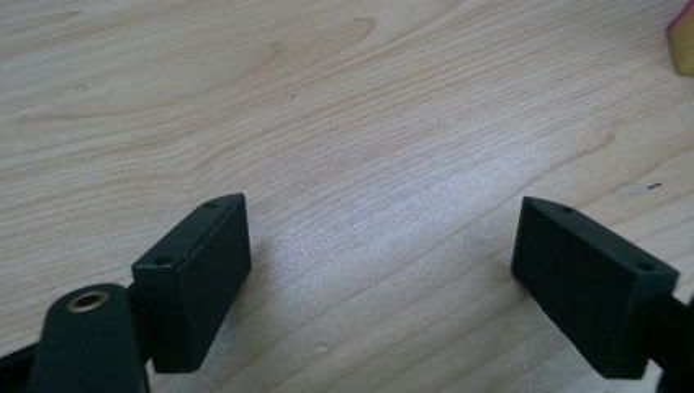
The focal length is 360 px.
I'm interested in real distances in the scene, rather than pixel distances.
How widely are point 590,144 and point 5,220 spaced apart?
19.9 cm

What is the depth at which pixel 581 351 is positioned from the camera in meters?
0.07

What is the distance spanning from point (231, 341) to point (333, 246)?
39mm

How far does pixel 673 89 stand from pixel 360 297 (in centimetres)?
14.7

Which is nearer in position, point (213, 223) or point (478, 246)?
point (213, 223)

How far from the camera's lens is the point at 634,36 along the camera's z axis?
15.2 cm

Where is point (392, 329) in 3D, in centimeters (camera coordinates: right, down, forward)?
(1.2, 3.7, 9.8)

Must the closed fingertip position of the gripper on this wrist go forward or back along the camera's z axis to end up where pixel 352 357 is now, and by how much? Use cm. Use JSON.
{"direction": "back", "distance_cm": 1.8}

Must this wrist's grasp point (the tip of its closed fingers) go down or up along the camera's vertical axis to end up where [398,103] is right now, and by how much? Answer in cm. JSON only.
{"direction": "up", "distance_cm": 4.3}

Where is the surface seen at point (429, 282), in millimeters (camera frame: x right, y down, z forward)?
(24, 25, 104)

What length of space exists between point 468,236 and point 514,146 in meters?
0.04

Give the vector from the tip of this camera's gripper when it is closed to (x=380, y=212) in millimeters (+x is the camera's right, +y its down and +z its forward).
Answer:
(1, -3, 1)

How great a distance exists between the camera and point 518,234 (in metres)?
0.09

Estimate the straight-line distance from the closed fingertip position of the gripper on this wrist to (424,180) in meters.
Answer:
0.02

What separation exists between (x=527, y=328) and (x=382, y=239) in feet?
0.15

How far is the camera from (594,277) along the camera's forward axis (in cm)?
6.4

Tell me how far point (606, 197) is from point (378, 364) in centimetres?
9.2

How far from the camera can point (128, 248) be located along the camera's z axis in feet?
0.36

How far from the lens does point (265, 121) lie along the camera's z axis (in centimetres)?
13.1

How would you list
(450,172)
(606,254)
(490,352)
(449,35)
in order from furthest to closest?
1. (449,35)
2. (450,172)
3. (490,352)
4. (606,254)

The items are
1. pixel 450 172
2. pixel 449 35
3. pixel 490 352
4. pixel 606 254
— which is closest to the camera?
pixel 606 254

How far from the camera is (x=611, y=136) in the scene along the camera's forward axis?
0.13 meters

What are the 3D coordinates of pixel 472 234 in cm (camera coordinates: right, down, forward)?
(3.9, 1.2, 11.1)

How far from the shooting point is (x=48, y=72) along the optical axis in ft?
0.47

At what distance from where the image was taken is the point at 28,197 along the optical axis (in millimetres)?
117

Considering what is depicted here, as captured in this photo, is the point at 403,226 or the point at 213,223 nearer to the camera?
the point at 213,223

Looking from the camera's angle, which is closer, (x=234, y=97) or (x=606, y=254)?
(x=606, y=254)
